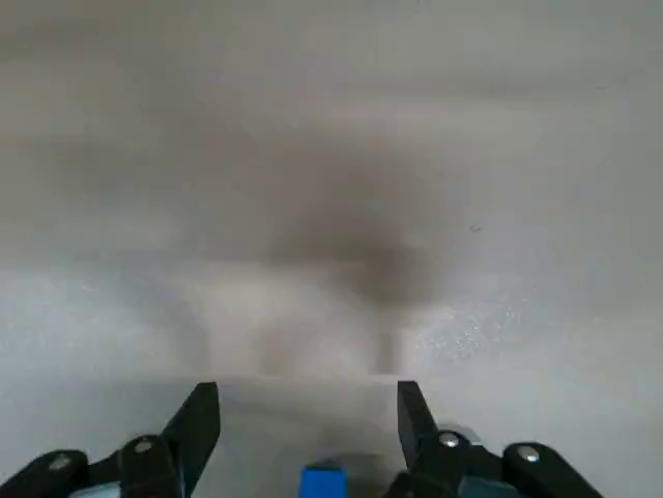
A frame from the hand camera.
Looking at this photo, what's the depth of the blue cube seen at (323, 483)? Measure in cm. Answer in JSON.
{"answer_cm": 16.6}
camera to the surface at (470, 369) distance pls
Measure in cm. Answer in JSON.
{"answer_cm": 16.4}
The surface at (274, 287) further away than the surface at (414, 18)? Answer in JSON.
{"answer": true}
